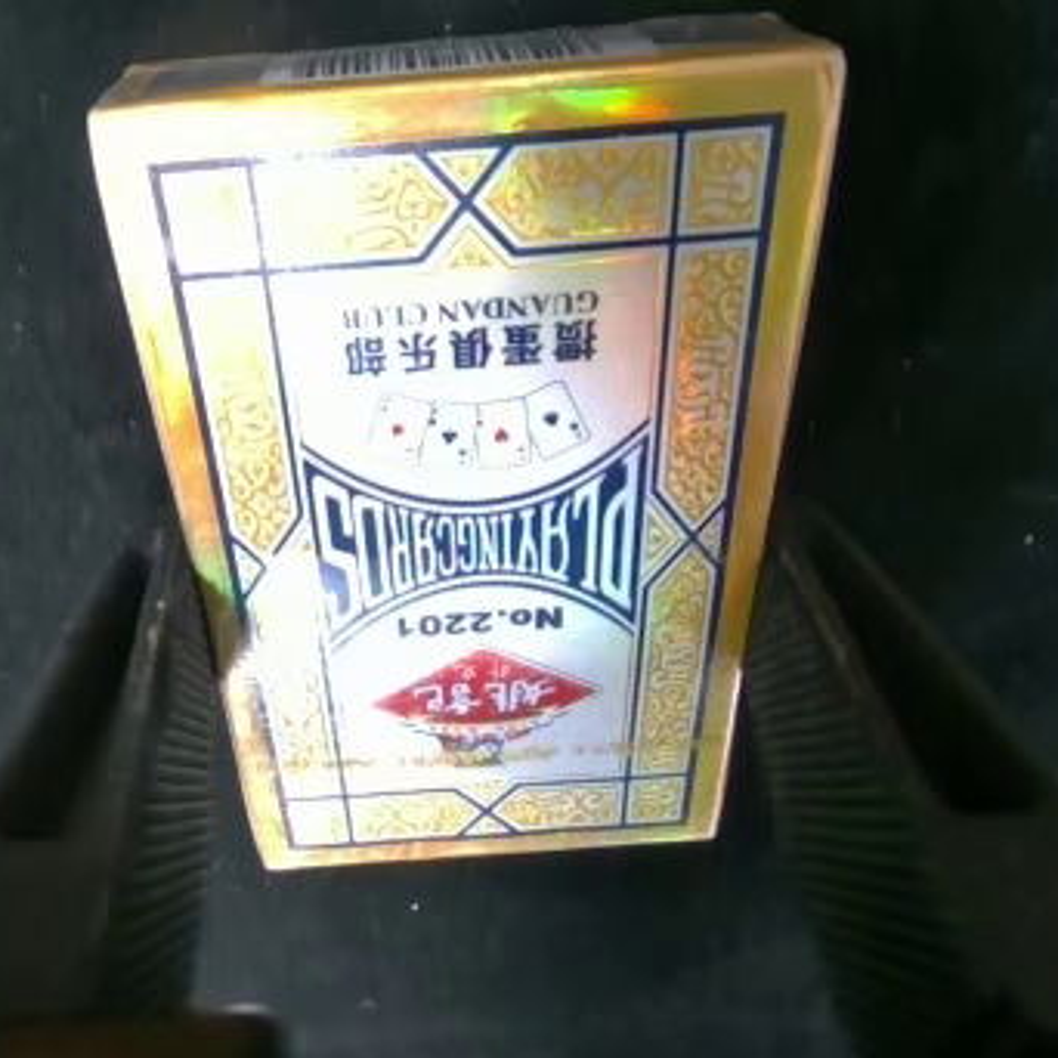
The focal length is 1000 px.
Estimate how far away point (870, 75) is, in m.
0.094
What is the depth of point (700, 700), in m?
0.122
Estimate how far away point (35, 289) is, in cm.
10.4
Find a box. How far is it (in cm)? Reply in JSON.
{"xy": [462, 236], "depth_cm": 8.8}
